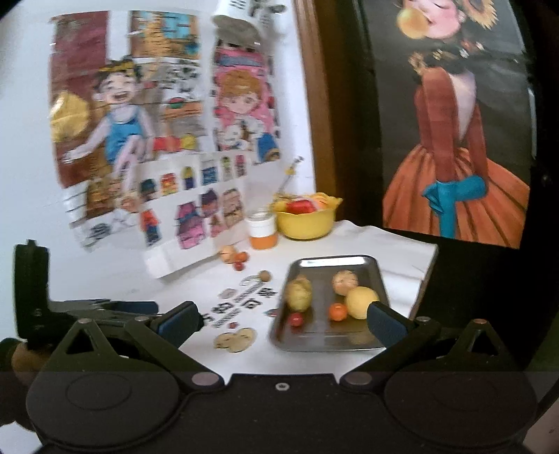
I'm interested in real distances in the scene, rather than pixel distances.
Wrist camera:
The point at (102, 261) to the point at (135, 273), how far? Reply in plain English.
Around 3.4 inches, point to point.
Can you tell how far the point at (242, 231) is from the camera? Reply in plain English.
Depth: 29.7 inches.
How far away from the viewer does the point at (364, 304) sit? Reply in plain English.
It's about 16.3 inches away.
